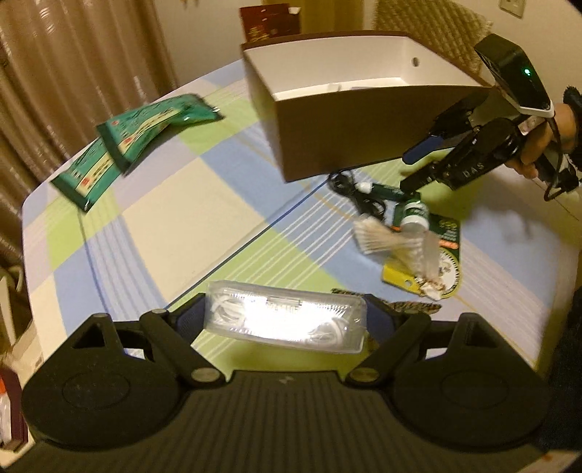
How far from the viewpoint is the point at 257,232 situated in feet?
1.06

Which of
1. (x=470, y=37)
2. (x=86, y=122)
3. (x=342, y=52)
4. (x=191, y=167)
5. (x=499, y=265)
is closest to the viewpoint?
(x=499, y=265)

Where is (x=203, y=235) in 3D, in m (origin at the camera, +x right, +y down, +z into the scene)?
(-0.103, 0.003, 0.327)

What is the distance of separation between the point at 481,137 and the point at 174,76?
1.58 m

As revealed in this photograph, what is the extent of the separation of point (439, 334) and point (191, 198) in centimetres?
35.0

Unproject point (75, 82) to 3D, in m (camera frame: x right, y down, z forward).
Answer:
(-1.036, -0.738, 0.872)

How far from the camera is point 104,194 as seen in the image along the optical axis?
1.278 feet

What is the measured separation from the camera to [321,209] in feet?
1.10

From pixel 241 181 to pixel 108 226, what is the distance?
21.6 cm

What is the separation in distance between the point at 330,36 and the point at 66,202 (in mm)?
598

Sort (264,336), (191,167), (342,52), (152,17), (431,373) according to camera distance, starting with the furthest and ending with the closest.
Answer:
(152,17)
(342,52)
(191,167)
(264,336)
(431,373)

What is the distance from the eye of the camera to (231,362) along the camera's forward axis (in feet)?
0.79

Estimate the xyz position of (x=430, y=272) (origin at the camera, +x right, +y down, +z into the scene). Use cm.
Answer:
(14.8, 4.0, 25.1)

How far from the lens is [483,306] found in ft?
0.79

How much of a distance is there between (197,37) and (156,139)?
785 millimetres

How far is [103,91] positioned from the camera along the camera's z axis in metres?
1.03

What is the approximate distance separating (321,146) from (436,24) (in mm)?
843

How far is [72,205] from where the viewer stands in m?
0.38

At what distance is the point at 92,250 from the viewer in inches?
12.87

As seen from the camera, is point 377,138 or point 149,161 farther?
point 149,161

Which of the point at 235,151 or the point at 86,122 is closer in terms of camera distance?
the point at 235,151

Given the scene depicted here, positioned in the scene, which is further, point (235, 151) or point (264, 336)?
point (235, 151)

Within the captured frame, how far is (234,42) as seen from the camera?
78.5 cm
